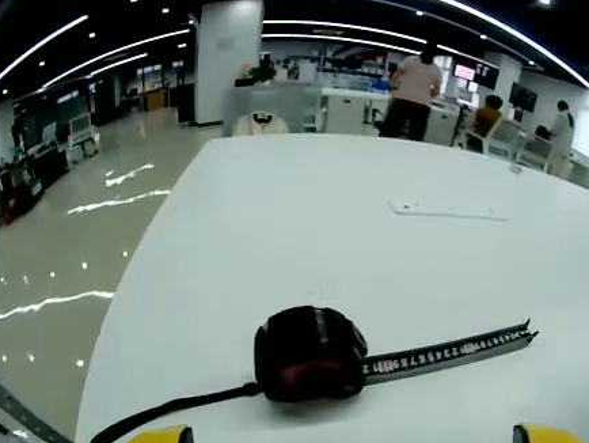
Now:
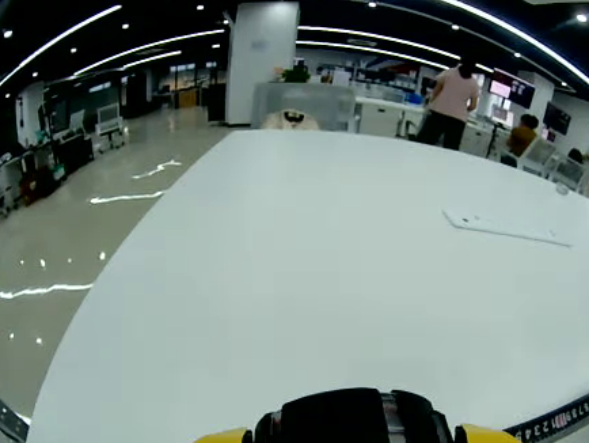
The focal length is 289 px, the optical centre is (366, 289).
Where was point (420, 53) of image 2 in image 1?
[386, 39]
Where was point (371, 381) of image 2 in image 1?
hidden
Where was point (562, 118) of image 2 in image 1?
[528, 97]
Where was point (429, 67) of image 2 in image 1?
[396, 52]
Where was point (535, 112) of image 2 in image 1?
[500, 92]
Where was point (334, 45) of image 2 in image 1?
[300, 36]
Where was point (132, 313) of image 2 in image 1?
[158, 296]
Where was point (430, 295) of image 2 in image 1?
[372, 266]
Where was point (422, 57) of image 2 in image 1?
[389, 43]
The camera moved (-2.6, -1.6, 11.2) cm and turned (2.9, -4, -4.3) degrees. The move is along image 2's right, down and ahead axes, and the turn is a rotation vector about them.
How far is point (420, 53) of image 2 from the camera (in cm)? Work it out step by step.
In image 1: (386, 39)
Lens distortion: too large to triangulate
Depth by eye ≈ 470.3 cm
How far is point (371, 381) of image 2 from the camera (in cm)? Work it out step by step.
In image 1: hidden, so can't triangulate
Depth by eye ≈ 19.9 cm
